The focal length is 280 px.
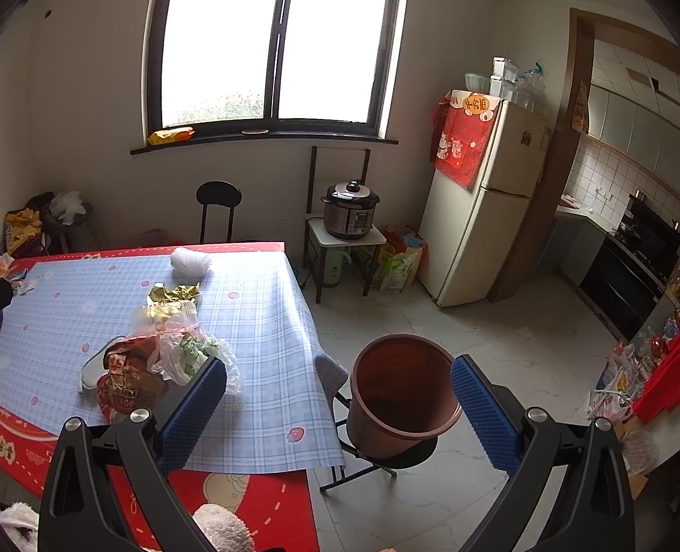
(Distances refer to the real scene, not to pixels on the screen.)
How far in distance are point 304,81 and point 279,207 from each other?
80.7 centimetres

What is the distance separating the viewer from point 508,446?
0.203ft

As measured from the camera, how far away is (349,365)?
134.8 centimetres

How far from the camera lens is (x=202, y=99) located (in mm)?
1174

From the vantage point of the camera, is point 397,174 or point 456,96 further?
point 397,174

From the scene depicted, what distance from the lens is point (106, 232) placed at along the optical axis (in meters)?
1.244

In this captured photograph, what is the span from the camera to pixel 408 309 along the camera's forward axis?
5.691ft

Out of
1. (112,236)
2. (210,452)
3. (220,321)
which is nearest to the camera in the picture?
(210,452)

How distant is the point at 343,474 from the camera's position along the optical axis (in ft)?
2.654

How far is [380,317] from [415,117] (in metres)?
1.292

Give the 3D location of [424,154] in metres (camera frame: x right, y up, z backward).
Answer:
(0.571, 0.822, -1.689)

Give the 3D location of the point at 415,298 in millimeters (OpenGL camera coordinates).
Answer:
(514, -154, -1823)

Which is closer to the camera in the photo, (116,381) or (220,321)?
(116,381)

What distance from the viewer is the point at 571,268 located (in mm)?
2249

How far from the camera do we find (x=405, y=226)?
2.018 m

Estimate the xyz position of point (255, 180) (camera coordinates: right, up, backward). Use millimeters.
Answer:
(-481, 546, -1466)

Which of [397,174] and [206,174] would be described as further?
[397,174]

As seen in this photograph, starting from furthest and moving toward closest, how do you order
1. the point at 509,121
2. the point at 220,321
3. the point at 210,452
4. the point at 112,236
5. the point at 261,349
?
the point at 112,236 > the point at 509,121 > the point at 220,321 > the point at 261,349 > the point at 210,452

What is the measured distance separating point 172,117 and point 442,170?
64.24 inches

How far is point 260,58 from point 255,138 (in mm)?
504

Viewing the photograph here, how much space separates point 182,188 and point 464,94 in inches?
66.99

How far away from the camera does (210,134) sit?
1.287 metres

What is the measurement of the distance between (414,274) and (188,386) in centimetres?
189.4
